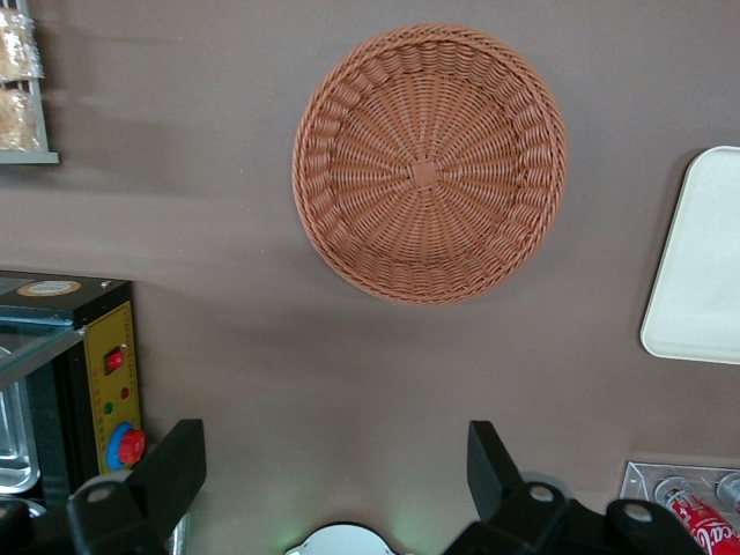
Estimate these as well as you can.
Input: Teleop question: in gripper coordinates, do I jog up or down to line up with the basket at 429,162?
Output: You'd move up.
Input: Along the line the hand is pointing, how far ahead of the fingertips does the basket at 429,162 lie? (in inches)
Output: Estimated 15 in.
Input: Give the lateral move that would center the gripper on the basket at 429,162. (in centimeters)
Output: 8 cm to the right, approximately.
